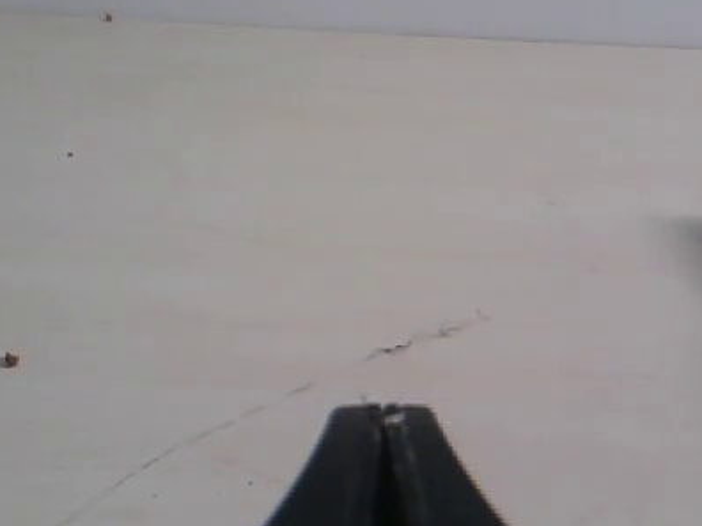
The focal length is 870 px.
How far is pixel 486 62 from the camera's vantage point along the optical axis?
62.3cm

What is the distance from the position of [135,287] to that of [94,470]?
10.6 centimetres

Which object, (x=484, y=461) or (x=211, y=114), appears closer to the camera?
(x=484, y=461)

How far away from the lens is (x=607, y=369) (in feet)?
1.226

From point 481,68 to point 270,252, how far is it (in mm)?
259

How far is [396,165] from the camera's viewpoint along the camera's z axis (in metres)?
0.506

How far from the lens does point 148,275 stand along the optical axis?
1.378 feet

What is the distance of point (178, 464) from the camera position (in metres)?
0.331

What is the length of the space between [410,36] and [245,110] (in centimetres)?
16.9

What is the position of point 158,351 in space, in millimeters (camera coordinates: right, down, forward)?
(-82, 38, 379)

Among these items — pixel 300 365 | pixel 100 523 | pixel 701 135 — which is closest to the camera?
pixel 100 523

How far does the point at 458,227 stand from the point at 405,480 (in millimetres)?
368

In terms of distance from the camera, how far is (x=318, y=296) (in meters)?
0.410

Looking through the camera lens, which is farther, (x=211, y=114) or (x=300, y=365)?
(x=211, y=114)

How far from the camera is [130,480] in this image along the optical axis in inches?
12.79

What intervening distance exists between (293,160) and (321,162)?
0.055 feet

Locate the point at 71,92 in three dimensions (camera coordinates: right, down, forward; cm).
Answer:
(-18.0, -11.0, 57.0)

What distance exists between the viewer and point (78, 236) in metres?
0.445

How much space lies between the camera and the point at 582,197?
482 mm

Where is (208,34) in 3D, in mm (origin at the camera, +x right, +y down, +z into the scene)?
(-106, -171, 650)

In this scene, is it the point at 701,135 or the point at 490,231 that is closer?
the point at 490,231

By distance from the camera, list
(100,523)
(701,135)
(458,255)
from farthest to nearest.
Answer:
(701,135), (458,255), (100,523)

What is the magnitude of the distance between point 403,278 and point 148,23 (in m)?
0.354
